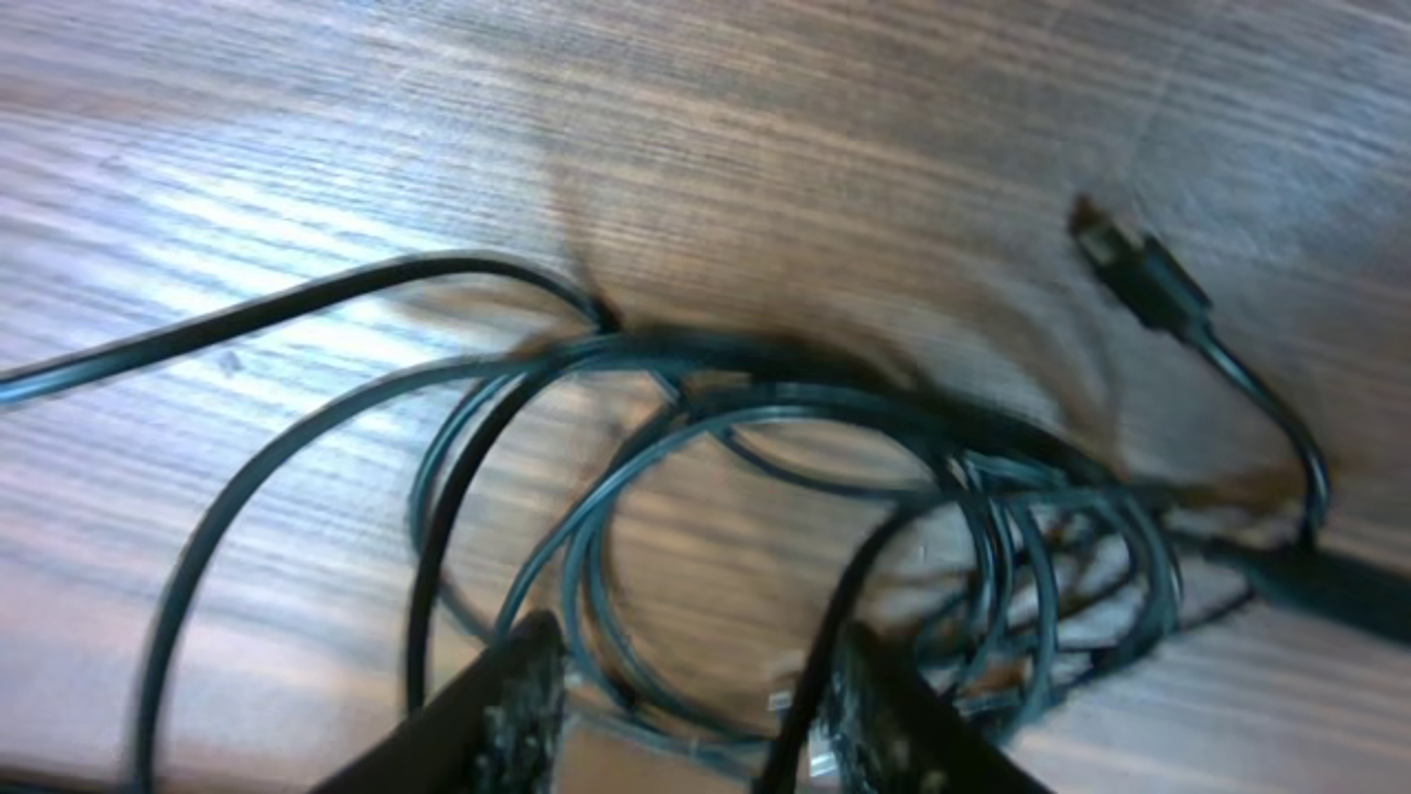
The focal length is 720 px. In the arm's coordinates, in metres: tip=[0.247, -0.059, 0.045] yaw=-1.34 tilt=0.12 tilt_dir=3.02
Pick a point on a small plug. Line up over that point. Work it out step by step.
Small plug: at (1138, 272)
Spot straight below the gripper: (714, 427)
Offset right in the image ≈ 0.074 m
Offset up in the image ≈ 0.033 m
Image right, in the arm's axes = (cos(yaw), sin(yaw)) = (cos(-1.34), sin(-1.34)) = (0.229, -0.973)
Image up, in the arm's axes = (-sin(yaw), cos(yaw)) = (0.973, 0.229)
Move = offset right * image right + offset up * image up = 0.074 * (0.229, -0.973) + 0.033 * (0.973, 0.229) = (0.049, -0.064) m
Target = tip + move = (0.247, -0.059) + (0.049, -0.064) = (0.296, -0.123) m
Length of the move = sqrt(0.049^2 + (-0.064)^2) = 0.081 m
Lined up already (within 0.02 m)? 0.081 >= 0.02, so no
